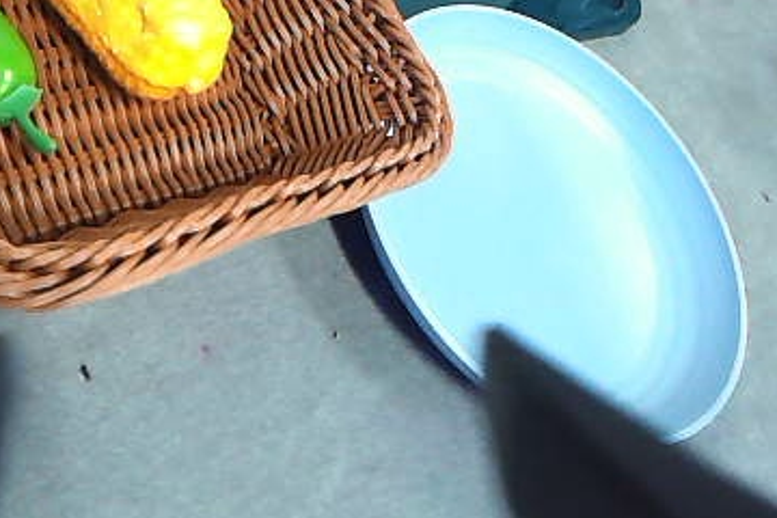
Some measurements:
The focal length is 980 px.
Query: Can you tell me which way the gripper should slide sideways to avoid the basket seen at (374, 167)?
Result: left
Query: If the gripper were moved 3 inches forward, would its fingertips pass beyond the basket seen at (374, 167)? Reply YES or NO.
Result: NO
